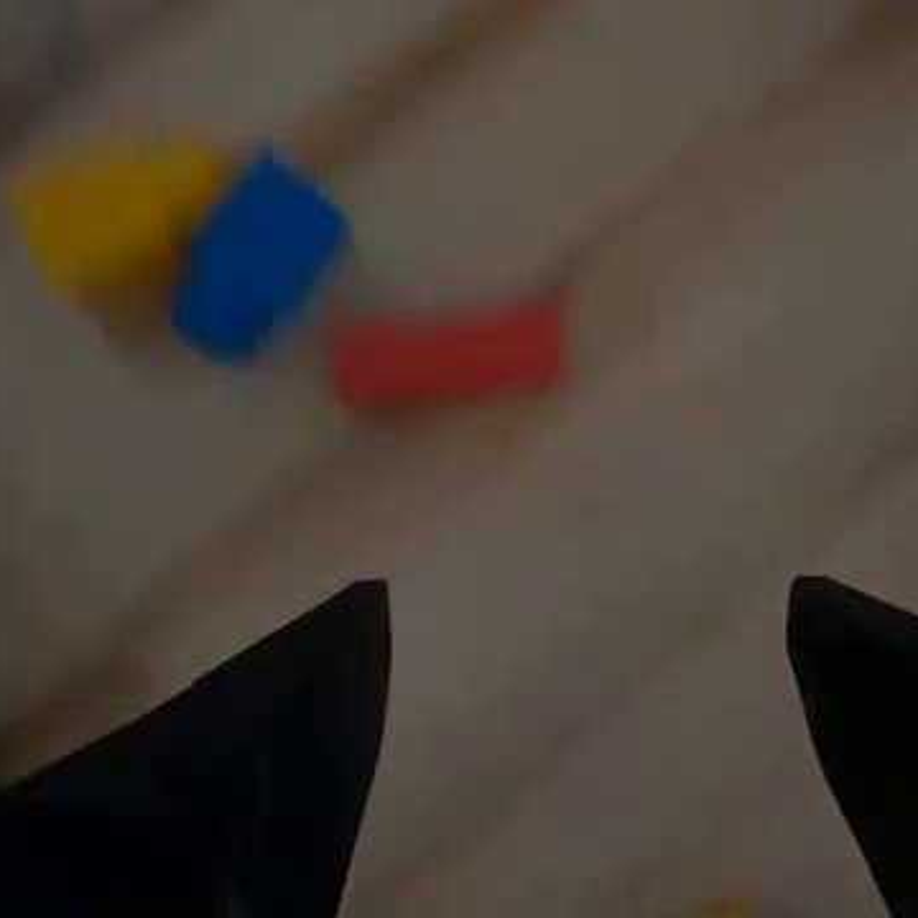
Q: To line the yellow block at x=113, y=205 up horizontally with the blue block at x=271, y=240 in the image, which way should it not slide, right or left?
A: left
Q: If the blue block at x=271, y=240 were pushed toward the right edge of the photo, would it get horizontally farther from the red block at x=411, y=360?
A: no
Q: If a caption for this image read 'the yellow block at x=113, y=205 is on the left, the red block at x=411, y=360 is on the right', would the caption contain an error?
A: no
